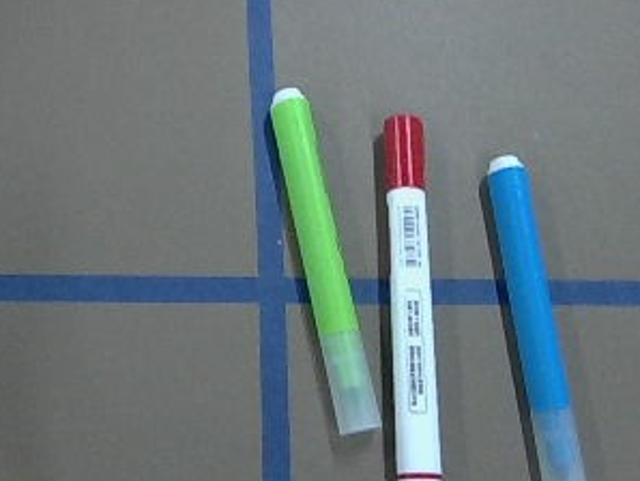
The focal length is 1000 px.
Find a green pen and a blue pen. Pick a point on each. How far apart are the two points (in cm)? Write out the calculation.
Green pen: at (299, 149), depth ≈ 38.3 cm
Blue pen: at (507, 181), depth ≈ 38.8 cm
Difference in the image plane ≈ 8.2 cm
Depth difference = 38.8 − 38.3 = 0.5 cm
Straight-line distance = √(difference in the image plane² + depth difference²) = √(8.2² + 0.5²) = 8.2 cm
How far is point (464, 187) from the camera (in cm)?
39.9
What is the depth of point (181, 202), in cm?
38.2
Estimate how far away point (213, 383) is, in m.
0.36
